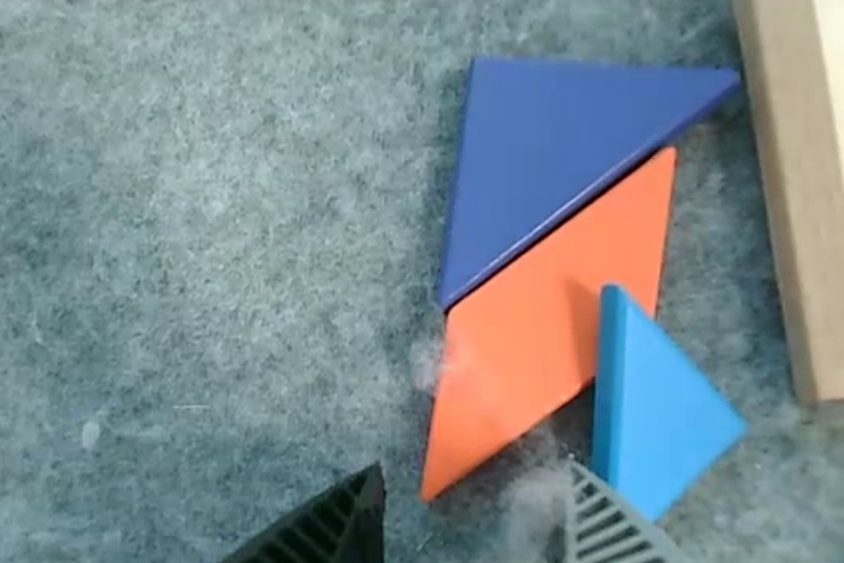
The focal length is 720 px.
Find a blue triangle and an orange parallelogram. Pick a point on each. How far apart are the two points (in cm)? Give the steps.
Blue triangle: pixel (556, 129), depth ≈ 12.8 cm
Orange parallelogram: pixel (520, 337), depth ≈ 12.5 cm
Gap in the image plane ≈ 3.7 cm
Depth gap = 12.8 − 12.5 = 0.3 cm
Straight-line distance = √(gap in the image plane² + depth gap²) = √(3.7² + 0.3²) = 3.7 cm
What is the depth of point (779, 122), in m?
0.121
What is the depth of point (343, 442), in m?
0.139
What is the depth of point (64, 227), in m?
0.154
